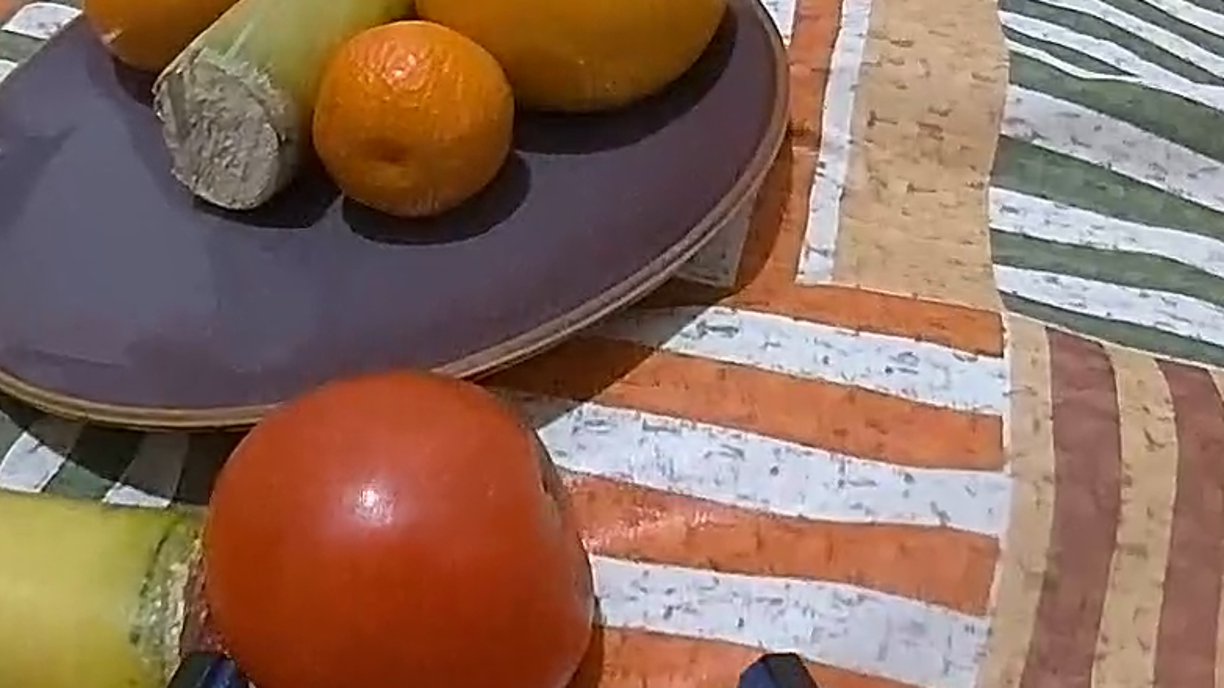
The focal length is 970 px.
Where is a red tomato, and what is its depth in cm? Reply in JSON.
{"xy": [397, 577], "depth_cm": 10.6}
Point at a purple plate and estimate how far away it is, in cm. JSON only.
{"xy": [85, 280], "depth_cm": 18.4}
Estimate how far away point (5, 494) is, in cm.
13.6
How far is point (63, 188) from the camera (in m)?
0.203
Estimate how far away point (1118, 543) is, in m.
0.129
